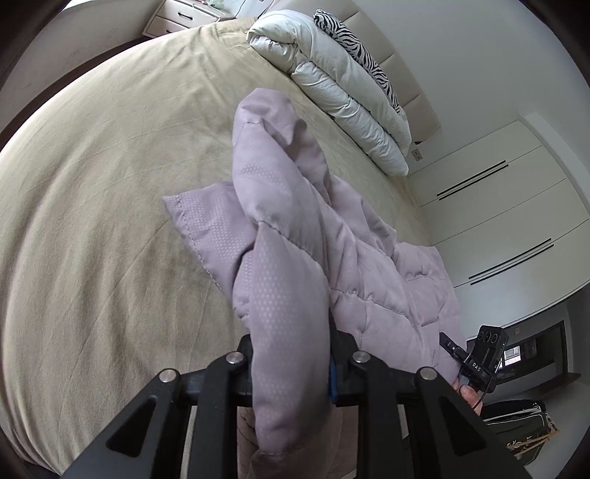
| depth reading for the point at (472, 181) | 1723mm |
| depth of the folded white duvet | 669mm |
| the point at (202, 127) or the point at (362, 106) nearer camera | the point at (202, 127) |
